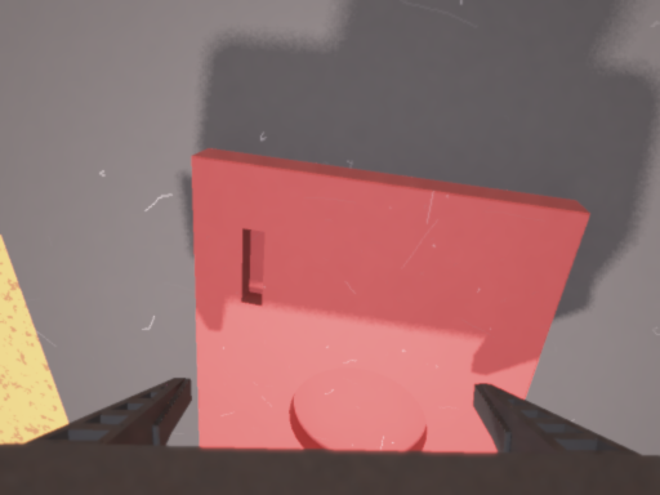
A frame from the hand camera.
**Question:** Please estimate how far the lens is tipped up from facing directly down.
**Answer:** 25 degrees

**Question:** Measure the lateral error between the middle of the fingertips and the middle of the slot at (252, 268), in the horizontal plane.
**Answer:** 45 mm

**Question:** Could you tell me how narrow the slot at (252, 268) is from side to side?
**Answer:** 8 mm

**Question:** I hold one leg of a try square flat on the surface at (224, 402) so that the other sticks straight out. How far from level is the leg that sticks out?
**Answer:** 90 degrees

